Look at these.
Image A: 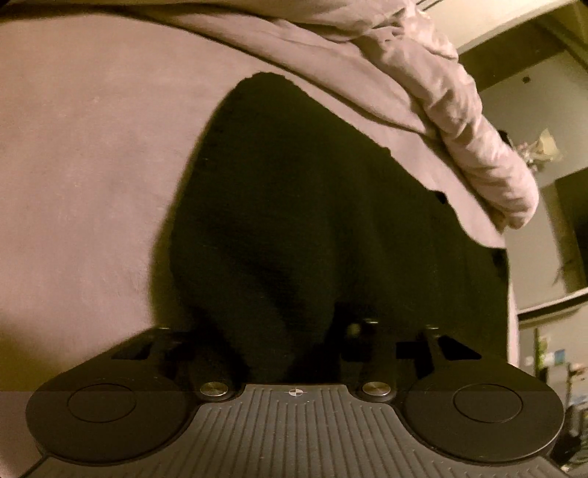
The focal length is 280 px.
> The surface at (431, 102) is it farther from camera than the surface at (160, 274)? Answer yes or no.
Yes
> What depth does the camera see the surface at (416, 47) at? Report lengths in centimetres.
32.1 cm
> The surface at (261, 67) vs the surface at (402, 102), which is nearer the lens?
The surface at (261, 67)
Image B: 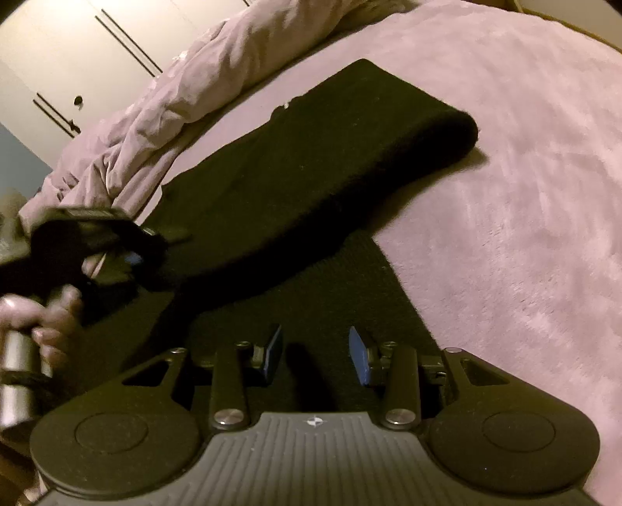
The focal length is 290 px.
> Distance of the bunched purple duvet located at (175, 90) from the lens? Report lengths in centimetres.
42.3 cm
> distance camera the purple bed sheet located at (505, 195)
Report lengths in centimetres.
14.8 cm
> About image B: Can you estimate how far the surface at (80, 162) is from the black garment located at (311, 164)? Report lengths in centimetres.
88.7 cm
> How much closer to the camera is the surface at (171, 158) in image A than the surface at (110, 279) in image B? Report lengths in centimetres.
9.0 cm
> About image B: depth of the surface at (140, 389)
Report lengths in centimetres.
6.0 cm
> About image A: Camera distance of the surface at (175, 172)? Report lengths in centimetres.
13.8 cm
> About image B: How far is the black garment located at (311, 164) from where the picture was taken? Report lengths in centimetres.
21.7 cm
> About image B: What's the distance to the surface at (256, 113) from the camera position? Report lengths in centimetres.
39.8 cm
